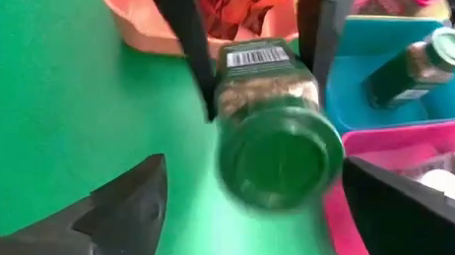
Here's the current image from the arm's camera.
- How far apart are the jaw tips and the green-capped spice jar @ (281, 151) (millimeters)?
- 11 mm.
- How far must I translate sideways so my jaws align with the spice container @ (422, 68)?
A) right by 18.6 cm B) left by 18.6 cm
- A) right by 18.6 cm
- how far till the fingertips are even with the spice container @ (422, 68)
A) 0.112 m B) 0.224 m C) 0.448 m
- B) 0.224 m
